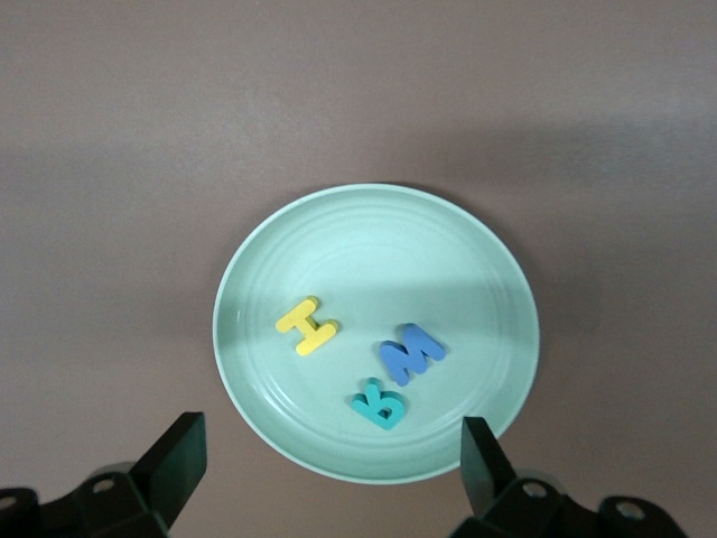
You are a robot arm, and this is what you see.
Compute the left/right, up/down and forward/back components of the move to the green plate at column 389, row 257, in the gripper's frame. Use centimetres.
right by 2.7 cm, then up by 6.3 cm, then forward by 11.2 cm

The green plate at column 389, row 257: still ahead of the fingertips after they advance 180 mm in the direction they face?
nope

